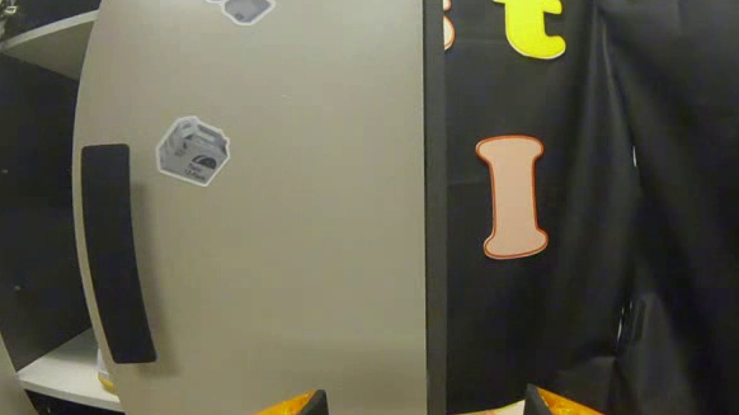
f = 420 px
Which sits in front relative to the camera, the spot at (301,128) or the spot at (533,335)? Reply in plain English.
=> The spot at (301,128) is the nearer one.
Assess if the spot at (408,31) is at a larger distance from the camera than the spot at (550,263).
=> no
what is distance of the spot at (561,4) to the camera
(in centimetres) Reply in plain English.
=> Depth: 89 centimetres.
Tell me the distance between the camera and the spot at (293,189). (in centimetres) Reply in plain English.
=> Estimated at 27 centimetres.
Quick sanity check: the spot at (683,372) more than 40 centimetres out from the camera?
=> yes
